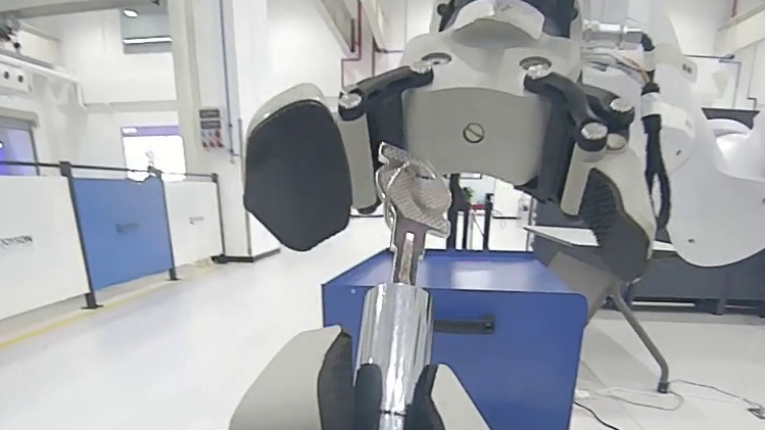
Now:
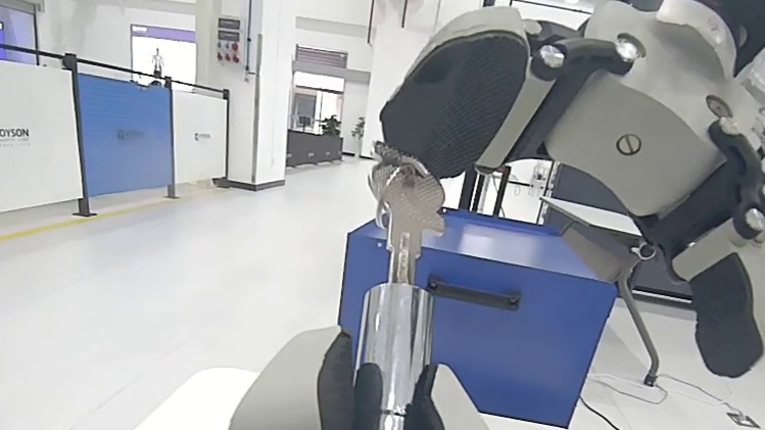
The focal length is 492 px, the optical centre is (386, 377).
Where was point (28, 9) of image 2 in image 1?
[23, 126]
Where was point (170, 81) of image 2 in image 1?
[161, 173]
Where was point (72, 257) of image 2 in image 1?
[82, 349]
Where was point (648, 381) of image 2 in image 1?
[661, 389]
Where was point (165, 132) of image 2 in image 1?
[161, 220]
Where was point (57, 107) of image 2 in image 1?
[57, 211]
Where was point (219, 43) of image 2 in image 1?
[202, 132]
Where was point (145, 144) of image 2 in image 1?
[143, 234]
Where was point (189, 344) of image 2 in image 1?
[200, 416]
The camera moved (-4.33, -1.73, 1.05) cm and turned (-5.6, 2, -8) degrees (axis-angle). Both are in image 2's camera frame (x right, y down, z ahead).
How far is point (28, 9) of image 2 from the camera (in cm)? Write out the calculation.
Match in image 1: (23, 126)
Lens distortion: too large to triangulate
Depth by eye: about 491.7 cm
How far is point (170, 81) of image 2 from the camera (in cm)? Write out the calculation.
Match in image 1: (161, 173)
Lens distortion: too large to triangulate
Depth by eye: about 462.2 cm
